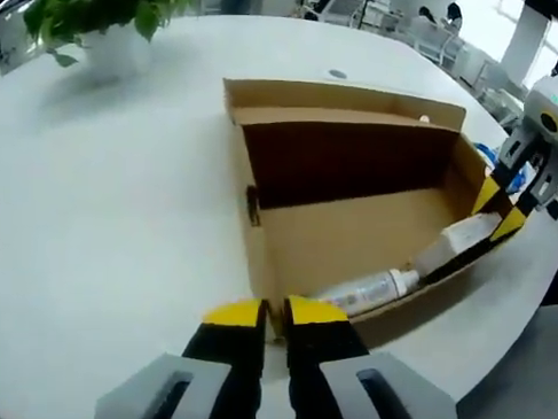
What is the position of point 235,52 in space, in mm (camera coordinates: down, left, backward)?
(-362, 101, -470)

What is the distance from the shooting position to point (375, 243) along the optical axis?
0.770 feet

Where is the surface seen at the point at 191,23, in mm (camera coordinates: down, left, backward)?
(-635, 303, -615)

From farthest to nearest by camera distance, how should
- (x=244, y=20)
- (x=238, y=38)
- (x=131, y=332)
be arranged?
(x=244, y=20)
(x=238, y=38)
(x=131, y=332)

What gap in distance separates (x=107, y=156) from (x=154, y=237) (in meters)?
0.147

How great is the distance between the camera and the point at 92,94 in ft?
1.074

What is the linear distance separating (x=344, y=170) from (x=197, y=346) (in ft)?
0.717

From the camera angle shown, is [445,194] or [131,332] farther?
[445,194]

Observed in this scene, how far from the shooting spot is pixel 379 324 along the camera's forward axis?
0.192 meters

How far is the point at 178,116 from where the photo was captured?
310 millimetres

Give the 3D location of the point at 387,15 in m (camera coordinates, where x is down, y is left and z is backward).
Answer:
(-2.887, -1.685, -2.509)

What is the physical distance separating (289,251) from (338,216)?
2.70 inches

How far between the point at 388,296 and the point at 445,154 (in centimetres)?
21.9

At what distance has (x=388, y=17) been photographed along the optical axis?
261.8 centimetres

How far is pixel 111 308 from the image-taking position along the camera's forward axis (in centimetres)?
16.3

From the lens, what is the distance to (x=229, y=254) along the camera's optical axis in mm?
213

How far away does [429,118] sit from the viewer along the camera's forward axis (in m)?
0.304

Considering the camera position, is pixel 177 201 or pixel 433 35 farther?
pixel 433 35

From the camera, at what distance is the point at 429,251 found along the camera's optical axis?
191 mm

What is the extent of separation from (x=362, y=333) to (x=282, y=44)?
0.655 meters

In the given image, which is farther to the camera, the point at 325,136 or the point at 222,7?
the point at 222,7

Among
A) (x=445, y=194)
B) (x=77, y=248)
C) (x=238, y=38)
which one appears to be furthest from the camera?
(x=238, y=38)

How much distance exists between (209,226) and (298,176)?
9.9cm
